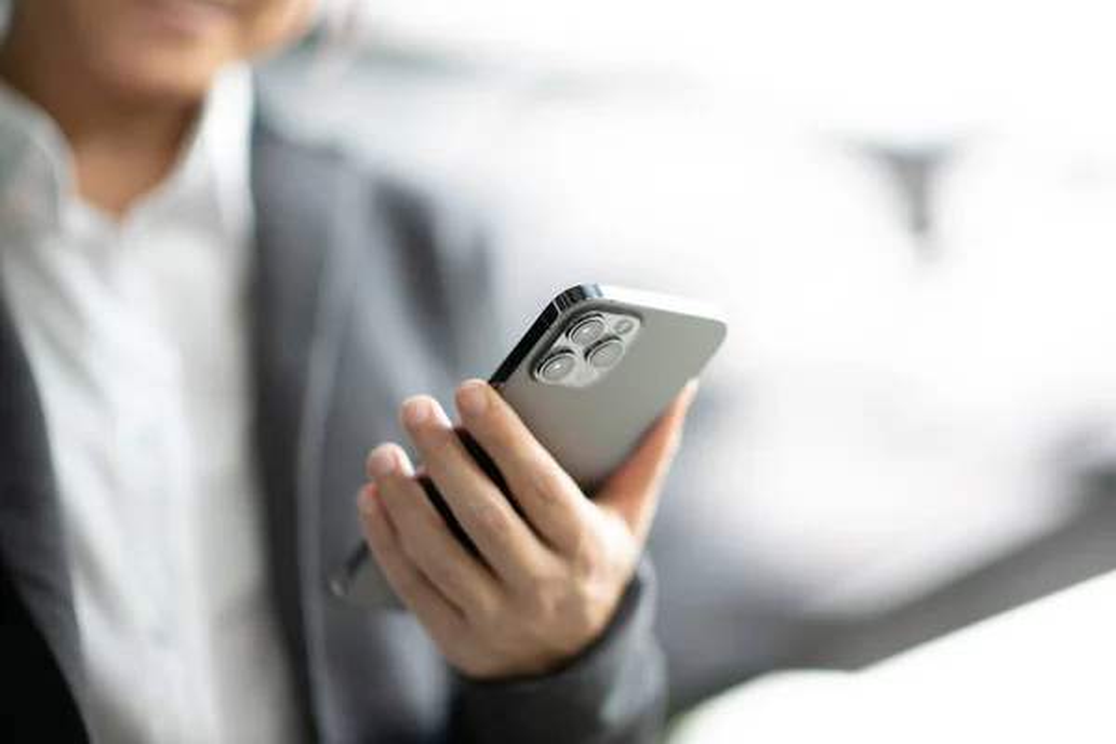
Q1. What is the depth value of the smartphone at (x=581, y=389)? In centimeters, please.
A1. 47.4

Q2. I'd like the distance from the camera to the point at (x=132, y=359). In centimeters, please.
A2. 59.6

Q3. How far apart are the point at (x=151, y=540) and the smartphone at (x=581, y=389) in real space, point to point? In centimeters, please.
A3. 19.3

